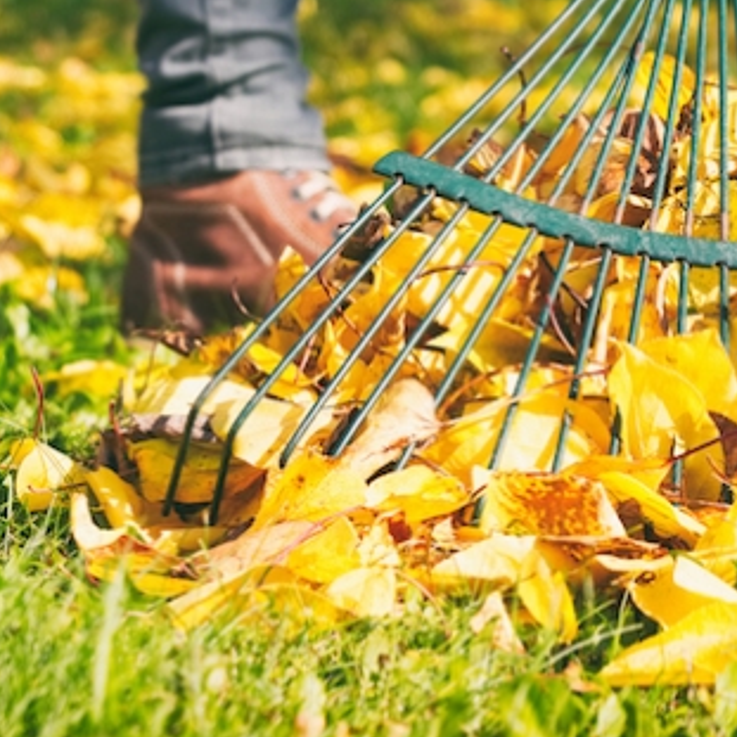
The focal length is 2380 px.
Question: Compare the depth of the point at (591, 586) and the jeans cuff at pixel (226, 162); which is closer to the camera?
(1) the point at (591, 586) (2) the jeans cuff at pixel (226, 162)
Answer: (1) the point at (591, 586)

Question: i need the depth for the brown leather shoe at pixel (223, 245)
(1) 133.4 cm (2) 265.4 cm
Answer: (1) 133.4 cm

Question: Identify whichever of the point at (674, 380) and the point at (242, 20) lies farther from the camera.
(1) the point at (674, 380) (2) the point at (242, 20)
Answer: (2) the point at (242, 20)

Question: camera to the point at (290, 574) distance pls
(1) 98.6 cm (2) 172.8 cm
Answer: (1) 98.6 cm

